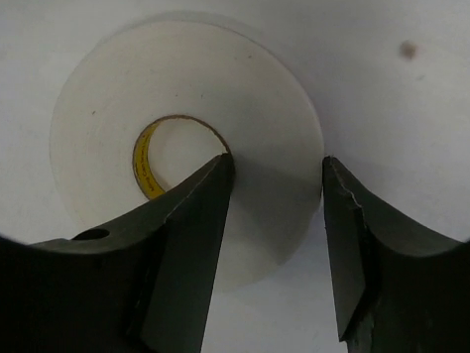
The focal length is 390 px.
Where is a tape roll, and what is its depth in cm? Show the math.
Pixel: (161, 77)
Opposite edges: (64, 88), (318, 202)
Size in the image = √((318 - 64)² + (202 - 88)²) = 278 px
Actual size ≈ 11.3 cm
Depth = focal length · actual size / size in the image = 390 · 11.3 / 278 = 15.9 cm
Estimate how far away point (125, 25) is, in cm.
15.0
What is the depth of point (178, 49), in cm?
14.7
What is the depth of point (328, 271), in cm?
16.4
